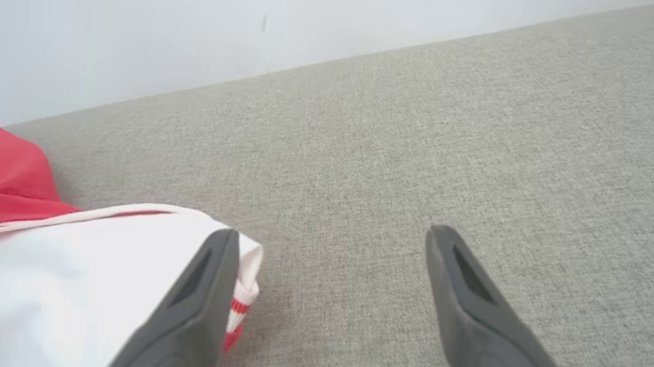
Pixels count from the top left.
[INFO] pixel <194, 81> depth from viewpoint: 561 millimeters
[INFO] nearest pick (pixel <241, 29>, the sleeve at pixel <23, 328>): the sleeve at pixel <23, 328>
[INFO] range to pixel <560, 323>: 146 millimeters
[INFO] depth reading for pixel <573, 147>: 207 millimeters
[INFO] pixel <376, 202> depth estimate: 210 millimeters
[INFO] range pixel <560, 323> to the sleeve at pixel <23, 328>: 173 millimeters
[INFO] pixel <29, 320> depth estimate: 153 millimeters
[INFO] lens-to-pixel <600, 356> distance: 136 millimeters
